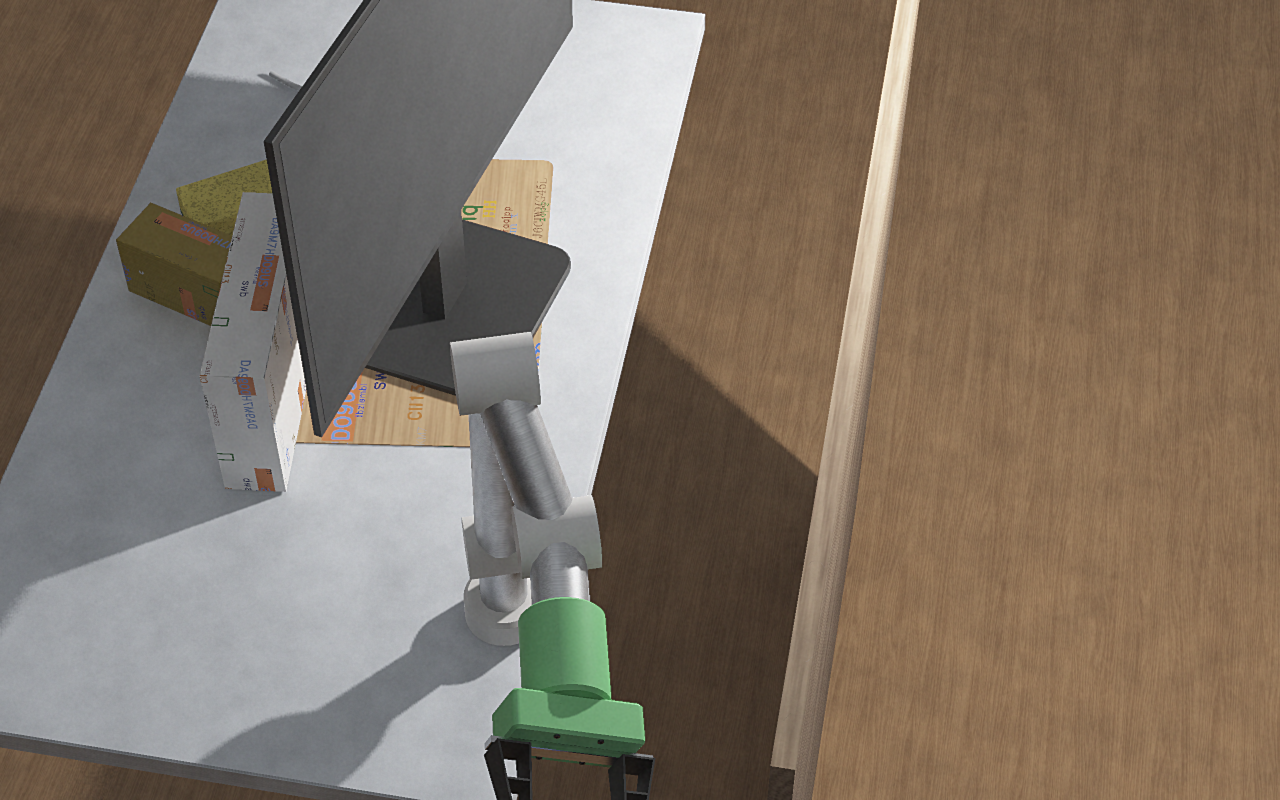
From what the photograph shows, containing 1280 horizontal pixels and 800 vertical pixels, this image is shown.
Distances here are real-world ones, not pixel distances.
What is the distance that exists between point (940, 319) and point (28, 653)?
1.84 meters

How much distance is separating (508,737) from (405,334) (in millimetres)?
770

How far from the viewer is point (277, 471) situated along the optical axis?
218.1 cm

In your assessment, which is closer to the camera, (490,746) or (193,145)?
(490,746)

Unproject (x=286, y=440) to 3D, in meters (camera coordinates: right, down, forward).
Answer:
(-0.339, 0.039, 2.195)

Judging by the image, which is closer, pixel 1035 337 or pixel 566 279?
pixel 566 279

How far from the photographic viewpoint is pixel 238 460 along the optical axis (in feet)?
7.12

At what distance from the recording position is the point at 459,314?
233.9 centimetres

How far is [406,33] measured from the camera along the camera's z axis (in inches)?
78.15

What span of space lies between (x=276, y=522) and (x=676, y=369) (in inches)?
54.81

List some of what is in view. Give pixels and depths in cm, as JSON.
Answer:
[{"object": "monitor", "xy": [405, 189], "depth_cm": 209.1}]

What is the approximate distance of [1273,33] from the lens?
4.00 m

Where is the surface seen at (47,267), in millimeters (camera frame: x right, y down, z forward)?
(-942, -211, 3640)

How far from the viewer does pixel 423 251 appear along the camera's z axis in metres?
2.19

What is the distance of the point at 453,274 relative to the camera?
2.32m

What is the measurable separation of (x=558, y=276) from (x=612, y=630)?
94.7cm

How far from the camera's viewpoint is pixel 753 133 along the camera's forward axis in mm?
3838
